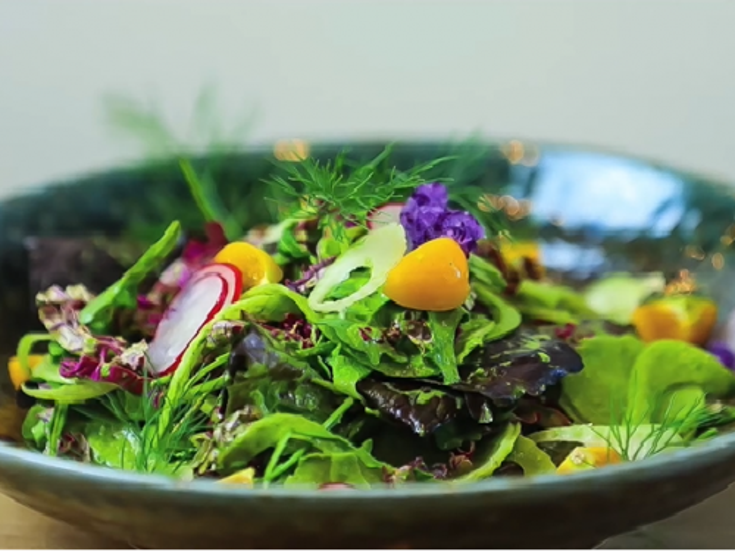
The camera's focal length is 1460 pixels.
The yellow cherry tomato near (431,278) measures 2.3 centimetres across.
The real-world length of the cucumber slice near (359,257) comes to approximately 3.4 centimetres.
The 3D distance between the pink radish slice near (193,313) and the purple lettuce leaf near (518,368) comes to 9.7 centimetres.
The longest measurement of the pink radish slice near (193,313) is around 3.8 centimetres.
